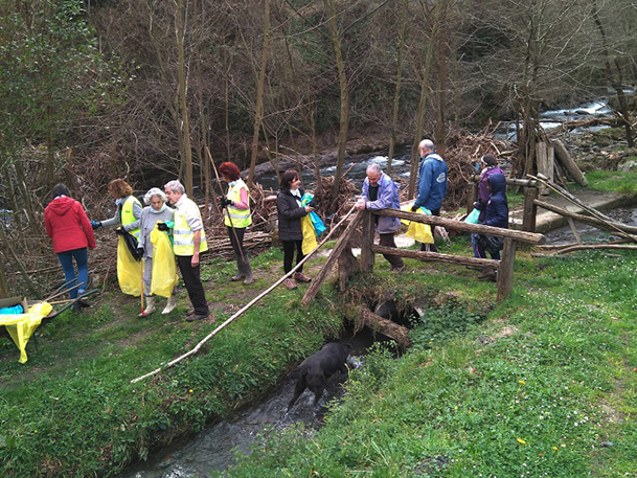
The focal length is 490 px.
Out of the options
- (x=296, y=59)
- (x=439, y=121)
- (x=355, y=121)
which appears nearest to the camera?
(x=439, y=121)

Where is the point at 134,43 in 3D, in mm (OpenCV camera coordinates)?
(-6358, -6753, 16900)

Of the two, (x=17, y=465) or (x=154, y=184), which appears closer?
(x=17, y=465)

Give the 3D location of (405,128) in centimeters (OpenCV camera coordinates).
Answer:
(400, -511, 2262)

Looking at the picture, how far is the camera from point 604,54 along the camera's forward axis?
60.0ft

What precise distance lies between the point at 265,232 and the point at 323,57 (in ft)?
30.3

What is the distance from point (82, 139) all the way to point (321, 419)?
1137 cm

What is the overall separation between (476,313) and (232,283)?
4.09m

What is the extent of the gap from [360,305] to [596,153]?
14.9 meters

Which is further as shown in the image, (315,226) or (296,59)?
(296,59)

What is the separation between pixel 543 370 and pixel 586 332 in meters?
1.10

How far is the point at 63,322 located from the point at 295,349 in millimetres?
3488

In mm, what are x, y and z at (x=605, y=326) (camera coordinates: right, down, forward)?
(3324, 1019, 5699)

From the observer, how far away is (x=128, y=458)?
17.1 ft

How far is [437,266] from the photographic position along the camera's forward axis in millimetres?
8398

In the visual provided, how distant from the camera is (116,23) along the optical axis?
15346 millimetres

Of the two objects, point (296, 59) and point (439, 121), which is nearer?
point (439, 121)

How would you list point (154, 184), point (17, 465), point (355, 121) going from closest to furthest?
point (17, 465)
point (154, 184)
point (355, 121)

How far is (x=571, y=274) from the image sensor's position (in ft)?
24.4

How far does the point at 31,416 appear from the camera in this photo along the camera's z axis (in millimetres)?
5092

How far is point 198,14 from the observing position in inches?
607

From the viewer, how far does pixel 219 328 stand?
6.05 m

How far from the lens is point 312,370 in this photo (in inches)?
231
